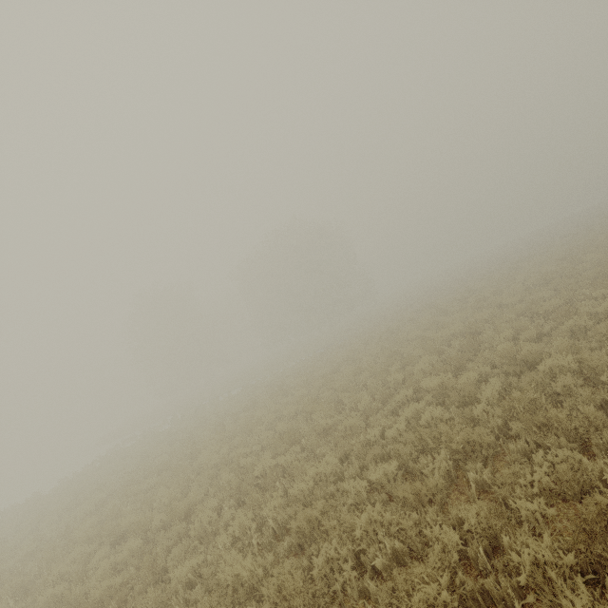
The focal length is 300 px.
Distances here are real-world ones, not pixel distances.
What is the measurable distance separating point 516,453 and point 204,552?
641 centimetres

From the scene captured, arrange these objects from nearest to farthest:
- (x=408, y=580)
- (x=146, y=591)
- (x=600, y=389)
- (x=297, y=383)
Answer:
(x=408, y=580) → (x=600, y=389) → (x=146, y=591) → (x=297, y=383)

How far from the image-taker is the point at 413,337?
50.6 ft

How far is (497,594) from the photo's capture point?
3.19 m

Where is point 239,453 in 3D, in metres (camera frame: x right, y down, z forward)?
(-2.01, 4.70, 9.54)

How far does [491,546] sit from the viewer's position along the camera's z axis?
384 cm

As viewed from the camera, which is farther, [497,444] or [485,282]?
[485,282]

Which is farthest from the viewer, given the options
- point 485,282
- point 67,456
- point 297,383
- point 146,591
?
point 67,456

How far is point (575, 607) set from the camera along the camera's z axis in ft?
8.58

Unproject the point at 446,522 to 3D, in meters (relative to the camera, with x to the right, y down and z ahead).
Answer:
(1.98, 3.03, 4.21)

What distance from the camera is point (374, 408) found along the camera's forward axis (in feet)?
30.9

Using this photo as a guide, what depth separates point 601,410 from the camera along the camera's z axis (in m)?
5.08

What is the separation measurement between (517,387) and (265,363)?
32819 mm

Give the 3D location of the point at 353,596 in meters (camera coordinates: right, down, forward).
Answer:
(0.65, 3.79, 3.95)

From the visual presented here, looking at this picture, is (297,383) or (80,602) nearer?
(80,602)

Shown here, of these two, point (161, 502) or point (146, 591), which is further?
point (161, 502)

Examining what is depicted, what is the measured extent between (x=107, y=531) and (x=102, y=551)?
1.37 m

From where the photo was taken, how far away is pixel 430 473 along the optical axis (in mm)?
5113

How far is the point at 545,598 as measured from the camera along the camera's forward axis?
3141 mm

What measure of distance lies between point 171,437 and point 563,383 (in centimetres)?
2053
